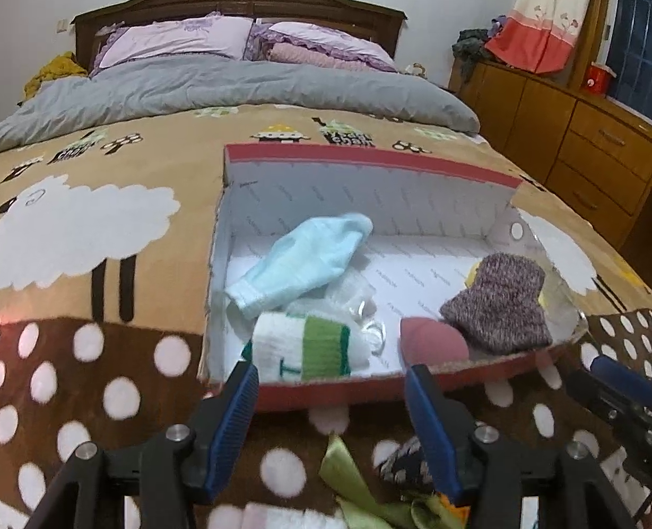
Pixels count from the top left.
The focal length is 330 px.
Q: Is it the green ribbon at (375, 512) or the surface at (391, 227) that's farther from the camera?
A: surface at (391, 227)
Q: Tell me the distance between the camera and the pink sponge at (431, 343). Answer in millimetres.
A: 191
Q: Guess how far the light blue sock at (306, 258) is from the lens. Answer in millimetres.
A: 227
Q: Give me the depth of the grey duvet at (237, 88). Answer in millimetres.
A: 760
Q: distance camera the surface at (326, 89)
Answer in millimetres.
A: 810
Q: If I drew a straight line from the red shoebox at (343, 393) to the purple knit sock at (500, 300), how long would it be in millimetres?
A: 122
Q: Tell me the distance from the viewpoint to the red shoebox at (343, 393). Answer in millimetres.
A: 167
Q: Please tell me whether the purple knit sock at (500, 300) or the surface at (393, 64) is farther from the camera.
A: surface at (393, 64)
